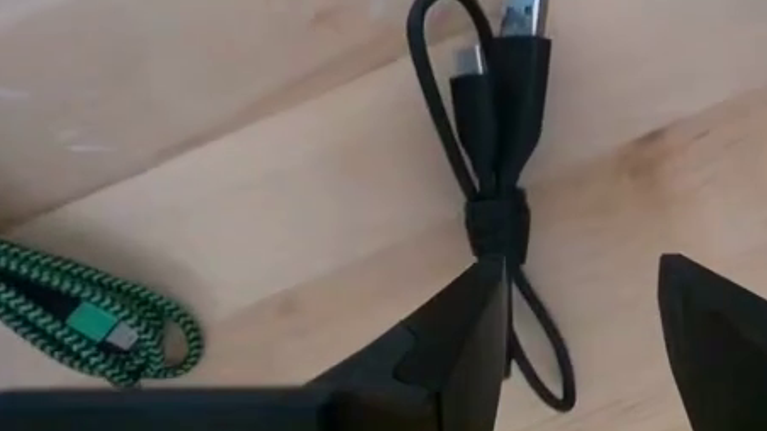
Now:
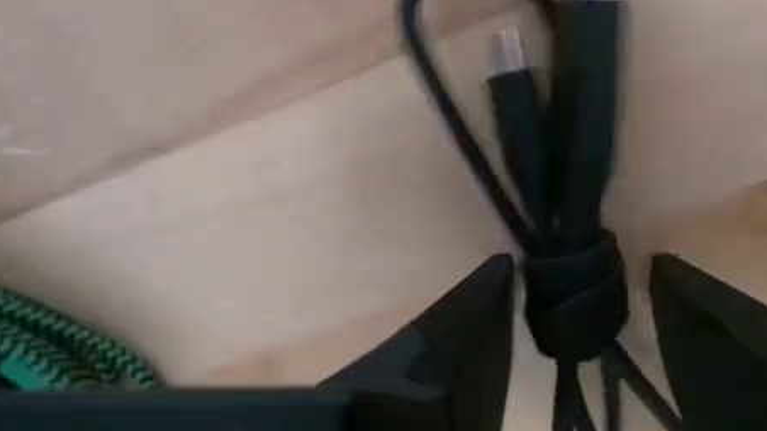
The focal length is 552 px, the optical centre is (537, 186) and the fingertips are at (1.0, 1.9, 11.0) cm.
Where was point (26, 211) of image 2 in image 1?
[86, 195]
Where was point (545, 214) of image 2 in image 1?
[489, 175]
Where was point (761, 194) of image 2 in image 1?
[631, 149]
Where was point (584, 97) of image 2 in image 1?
[522, 99]
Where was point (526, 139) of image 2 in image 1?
[483, 122]
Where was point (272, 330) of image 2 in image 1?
[281, 277]
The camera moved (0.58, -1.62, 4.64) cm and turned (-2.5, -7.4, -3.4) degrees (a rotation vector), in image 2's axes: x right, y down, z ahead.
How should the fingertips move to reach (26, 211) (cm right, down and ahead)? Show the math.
In image 1: (86, 195)
Lens distortion: small
Without the rotation = (86, 195) rotated by (2.5, 7.4, 3.4) degrees = (195, 149)
Parallax in x = 195 - 26 = 169 px
Pixels from centre = 195 - 537 = -342 px
Depth = (focal length · move right - pixels from centre · move ahead) / parallax = (552 · 0.58 - (-342) · 4.64) / 169 = (320.16 - (-1586.88)) / 169 = 1907.04 / 169 = 11.3 cm
Right of the camera = (x - centre x) · depth / focal length = (26 - 537) · 11.3 / 552 = -10.5 cm
Down from the camera = (y - centre y) · depth / focal length = (211 - 186) · 11.3 / 552 = 0.5 cm
Offset = (right, down, depth) - fingertips = (-10.5, 0.5, 11.3) - (1.0, 1.9, 11.0) = (-11.5, -1.4, 0.3) cm
If I closed now, would that point be between the fingertips? no
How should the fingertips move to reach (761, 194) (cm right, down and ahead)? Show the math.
In image 1: (631, 149)
Lens distortion: small
Without the rotation = (631, 149) rotated by (2.5, 7.4, 3.4) degrees = (710, 131)
Parallax in y = 131 - 194 = -63 px
Pixels from centre = 131 - 186 = -55 px
Depth = (focal length · move down - pixels from centre · move ahead) / parallax = (552 · (-1.62) - (-55) · 4.64) / (-63) = (-894.24 - (-255.2)) / (-63) = -639.04 / (-63) = 10.1 cm
Right of the camera = (x - centre x) · depth / focal length = (761 - 537) · 10.1 / 552 = 4.1 cm
Down from the camera = (y - centre y) · depth / focal length = (194 - 186) · 10.1 / 552 = 0.1 cm
Offset = (right, down, depth) - fingertips = (4.1, 0.1, 10.1) - (1.0, 1.9, 11.0) = (3.1, -1.8, -0.9) cm
If I closed now, would that point be between the fingertips? no
